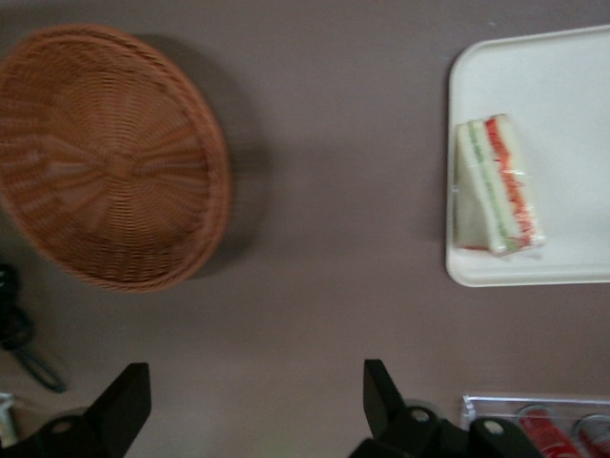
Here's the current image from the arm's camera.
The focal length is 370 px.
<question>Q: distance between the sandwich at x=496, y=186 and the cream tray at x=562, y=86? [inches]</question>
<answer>5.0</answer>
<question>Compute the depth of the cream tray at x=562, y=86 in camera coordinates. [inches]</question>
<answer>14.3</answer>
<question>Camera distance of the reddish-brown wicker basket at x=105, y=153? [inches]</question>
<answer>17.4</answer>
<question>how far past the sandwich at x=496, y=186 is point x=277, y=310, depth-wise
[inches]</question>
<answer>6.0</answer>
